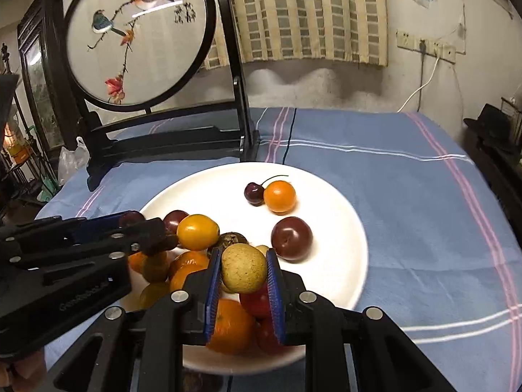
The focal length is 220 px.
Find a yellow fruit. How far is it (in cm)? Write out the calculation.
Position in the image: (198, 232)
Opposite edges: (176, 232), (219, 232)
Apparent size = 219 - 176 = 43 px
Physical size ≈ 4.0 cm
Distance from the camera = focal length × physical size / apparent size = 220 × 4.0 / 43 = 20.5 cm
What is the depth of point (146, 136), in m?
0.385
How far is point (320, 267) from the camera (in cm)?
19.8
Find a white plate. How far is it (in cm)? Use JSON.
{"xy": [333, 271], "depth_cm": 18.6}
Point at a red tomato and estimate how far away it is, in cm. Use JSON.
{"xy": [268, 343], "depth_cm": 12.6}
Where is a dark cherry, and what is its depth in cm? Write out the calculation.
Position in the image: (292, 235)
Opposite edges: (283, 258), (299, 218)
Apparent size = √((299 - 283)² + (258 - 218)²) = 43 px
Physical size ≈ 4.0 cm
Distance from the camera = focal length × physical size / apparent size = 220 × 4.0 / 43 = 20.5 cm
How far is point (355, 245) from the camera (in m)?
0.185
